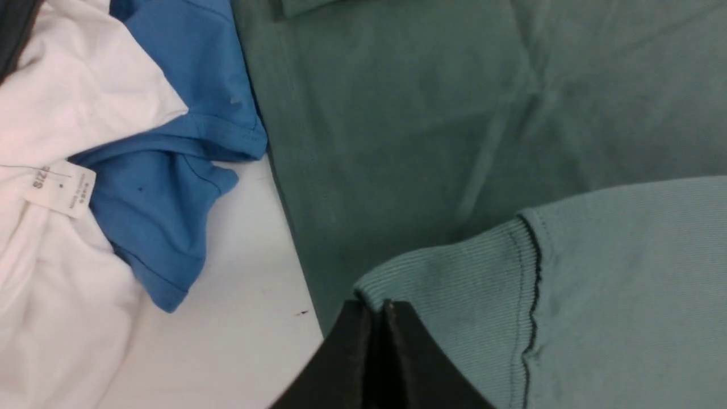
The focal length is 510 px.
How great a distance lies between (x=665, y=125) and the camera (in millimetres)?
223

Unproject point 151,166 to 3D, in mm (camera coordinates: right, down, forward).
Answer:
(-109, -23, 260)

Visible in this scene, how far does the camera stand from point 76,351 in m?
0.264

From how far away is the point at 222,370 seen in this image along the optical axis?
0.870 feet

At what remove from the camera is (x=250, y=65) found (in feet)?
0.905

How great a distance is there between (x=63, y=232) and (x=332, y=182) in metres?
0.126

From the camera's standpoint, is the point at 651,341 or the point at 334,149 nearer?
the point at 651,341

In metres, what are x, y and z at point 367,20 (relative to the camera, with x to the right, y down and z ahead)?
(0.000, -0.097, 0.263)

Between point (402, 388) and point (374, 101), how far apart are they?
0.637 ft

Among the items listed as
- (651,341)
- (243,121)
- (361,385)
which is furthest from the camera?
(243,121)

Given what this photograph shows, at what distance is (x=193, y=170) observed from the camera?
0.263 m

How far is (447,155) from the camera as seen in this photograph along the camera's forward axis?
245 millimetres

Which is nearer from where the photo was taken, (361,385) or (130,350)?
(361,385)

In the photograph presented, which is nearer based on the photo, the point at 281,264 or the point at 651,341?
the point at 651,341

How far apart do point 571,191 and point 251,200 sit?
158 mm

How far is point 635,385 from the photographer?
0.693 ft

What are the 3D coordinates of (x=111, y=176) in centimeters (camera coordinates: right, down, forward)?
(-12.6, -1.7, 25.5)

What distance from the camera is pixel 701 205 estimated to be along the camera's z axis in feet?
0.639

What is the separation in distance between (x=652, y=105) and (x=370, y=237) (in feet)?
0.453

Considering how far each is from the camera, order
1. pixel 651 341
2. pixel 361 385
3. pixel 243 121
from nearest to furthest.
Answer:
1. pixel 361 385
2. pixel 651 341
3. pixel 243 121

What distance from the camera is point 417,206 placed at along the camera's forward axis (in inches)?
9.69

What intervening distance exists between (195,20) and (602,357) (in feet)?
0.788

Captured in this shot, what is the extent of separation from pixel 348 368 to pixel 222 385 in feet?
0.667
